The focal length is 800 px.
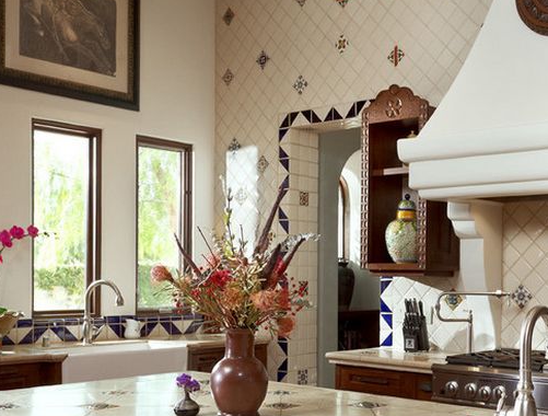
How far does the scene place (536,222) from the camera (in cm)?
452

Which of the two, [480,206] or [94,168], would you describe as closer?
[480,206]

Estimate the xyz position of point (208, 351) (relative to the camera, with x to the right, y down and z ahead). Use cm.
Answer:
(-44, 98, 548)

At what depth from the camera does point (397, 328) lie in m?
5.27

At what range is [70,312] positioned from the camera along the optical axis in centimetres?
564

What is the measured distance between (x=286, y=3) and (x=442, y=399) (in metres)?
3.30

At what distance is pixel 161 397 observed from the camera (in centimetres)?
302

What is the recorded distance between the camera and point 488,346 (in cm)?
459

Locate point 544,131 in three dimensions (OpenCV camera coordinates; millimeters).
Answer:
(1279, -364, 3733)

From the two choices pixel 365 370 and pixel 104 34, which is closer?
pixel 365 370

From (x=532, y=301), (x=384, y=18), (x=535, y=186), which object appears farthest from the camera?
(x=384, y=18)

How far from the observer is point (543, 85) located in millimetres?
3936

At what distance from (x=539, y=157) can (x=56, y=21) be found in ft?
11.2

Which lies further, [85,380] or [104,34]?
[104,34]

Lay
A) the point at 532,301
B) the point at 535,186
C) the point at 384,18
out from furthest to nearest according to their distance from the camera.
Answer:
1. the point at 384,18
2. the point at 532,301
3. the point at 535,186

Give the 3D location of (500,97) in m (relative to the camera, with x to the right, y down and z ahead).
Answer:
(1.17, -0.57, 4.10)

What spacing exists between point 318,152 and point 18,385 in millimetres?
2788

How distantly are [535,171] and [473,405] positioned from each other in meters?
1.21

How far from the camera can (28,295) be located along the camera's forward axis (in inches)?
211

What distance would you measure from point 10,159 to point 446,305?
9.55 ft

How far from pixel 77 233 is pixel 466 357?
291 centimetres

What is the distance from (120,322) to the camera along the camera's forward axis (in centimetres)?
579

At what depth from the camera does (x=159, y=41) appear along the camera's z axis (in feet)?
20.6
